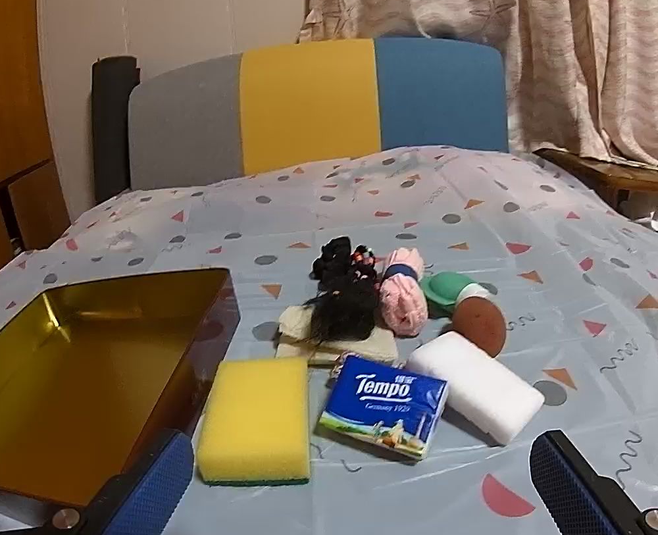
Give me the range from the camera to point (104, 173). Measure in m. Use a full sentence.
The camera's distance to point (104, 173) comes out to 1.192 metres.

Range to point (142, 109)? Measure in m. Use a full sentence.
Point (142, 109) sits 1.089 metres from the camera.

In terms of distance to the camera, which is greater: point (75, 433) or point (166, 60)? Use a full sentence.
Between point (75, 433) and point (166, 60), the object deeper in the scene is point (166, 60).

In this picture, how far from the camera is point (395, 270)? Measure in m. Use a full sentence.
In camera coordinates, point (395, 270) has a depth of 0.408 metres.

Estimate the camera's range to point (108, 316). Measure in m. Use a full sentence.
The range from the camera to point (108, 316) is 0.433 metres.

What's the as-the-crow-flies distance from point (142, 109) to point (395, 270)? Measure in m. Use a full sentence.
Point (142, 109) and point (395, 270) sit about 1.062 metres from each other.

